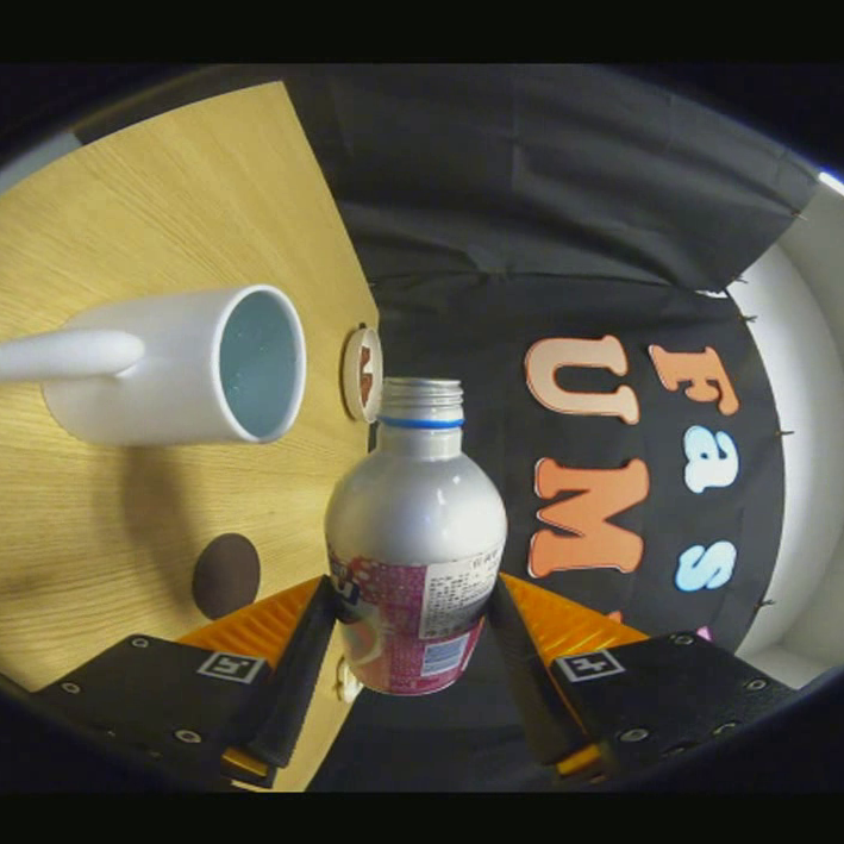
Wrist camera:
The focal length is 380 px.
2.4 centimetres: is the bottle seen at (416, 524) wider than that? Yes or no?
yes
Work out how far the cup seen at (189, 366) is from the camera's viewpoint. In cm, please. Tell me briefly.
Roughly 8.6 centimetres from the viewpoint.
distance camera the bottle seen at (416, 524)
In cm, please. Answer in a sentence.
The camera is 10.5 centimetres from the bottle seen at (416, 524).
